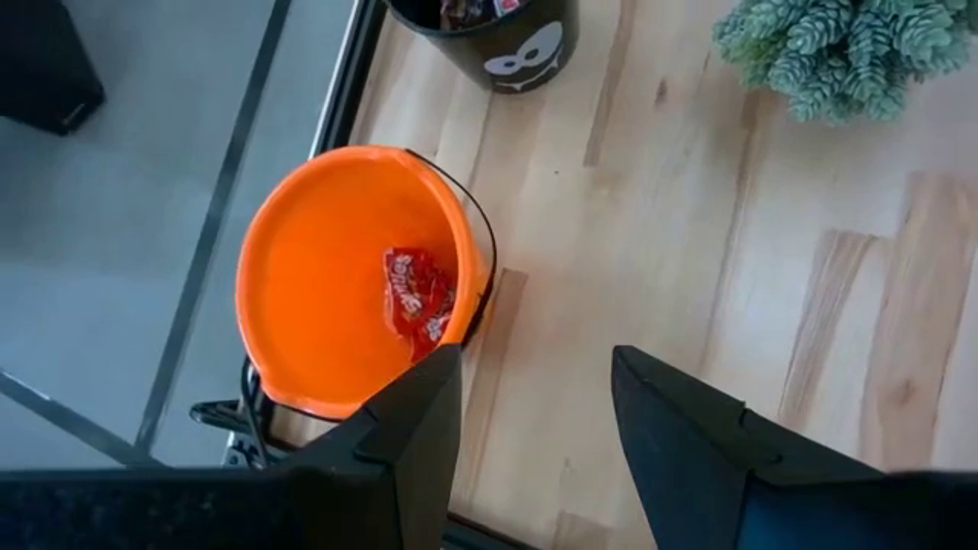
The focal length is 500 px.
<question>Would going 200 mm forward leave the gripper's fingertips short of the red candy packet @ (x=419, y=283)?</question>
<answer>Yes.</answer>
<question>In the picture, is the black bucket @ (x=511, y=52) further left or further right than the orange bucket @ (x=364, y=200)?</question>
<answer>Right.</answer>
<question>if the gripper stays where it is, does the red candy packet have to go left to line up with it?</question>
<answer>No.</answer>
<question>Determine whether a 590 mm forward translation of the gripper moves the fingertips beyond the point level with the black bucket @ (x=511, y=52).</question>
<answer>Yes.</answer>
